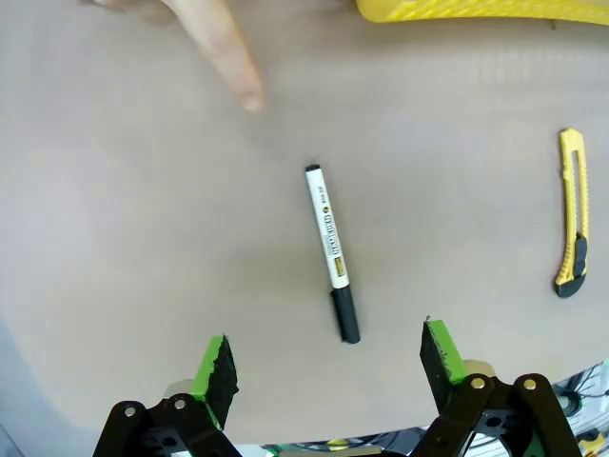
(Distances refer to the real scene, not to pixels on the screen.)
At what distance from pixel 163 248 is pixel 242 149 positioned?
0.10 metres

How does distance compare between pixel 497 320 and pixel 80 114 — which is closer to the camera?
pixel 80 114

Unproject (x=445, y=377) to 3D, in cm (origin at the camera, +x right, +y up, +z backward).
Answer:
(4.5, -4.6, -9.6)

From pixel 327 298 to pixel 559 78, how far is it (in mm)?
256

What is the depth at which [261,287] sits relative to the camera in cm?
25.7

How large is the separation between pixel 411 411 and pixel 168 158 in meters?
0.31

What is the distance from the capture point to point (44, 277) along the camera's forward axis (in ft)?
0.88

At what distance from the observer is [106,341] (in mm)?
284

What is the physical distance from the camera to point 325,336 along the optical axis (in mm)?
266

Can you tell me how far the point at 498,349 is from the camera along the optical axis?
0.872 ft

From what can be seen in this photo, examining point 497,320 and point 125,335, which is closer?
point 497,320

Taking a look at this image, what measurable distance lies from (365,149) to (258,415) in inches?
10.16

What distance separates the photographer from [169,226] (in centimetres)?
24.6

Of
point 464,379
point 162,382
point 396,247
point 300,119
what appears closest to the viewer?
point 464,379

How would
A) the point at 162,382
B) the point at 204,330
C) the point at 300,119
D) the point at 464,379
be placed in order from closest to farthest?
1. the point at 464,379
2. the point at 300,119
3. the point at 204,330
4. the point at 162,382

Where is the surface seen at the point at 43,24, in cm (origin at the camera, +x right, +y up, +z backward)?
(-22.9, 18.3, -19.9)

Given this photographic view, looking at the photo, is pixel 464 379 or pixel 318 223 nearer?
pixel 464 379

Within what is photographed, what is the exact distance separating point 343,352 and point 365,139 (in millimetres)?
168

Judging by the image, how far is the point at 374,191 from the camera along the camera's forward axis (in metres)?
0.23

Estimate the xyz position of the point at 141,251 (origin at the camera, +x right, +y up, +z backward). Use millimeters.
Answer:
(-128, -16, -253)

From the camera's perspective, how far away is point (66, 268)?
0.26 metres

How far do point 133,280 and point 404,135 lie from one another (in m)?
0.24

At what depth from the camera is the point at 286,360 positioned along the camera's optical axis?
0.904 feet
